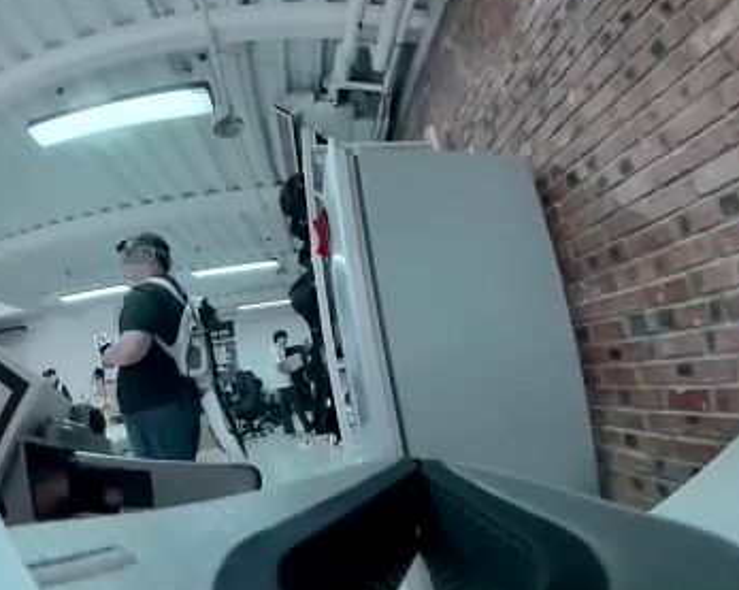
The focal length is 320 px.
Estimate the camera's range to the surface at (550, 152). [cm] 77.7cm.
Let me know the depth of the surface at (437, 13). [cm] 126.6cm.
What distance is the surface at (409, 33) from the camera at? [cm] 148.1cm.
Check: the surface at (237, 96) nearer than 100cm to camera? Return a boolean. False
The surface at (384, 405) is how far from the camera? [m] 0.599m.
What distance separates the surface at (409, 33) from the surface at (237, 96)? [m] 1.268m.
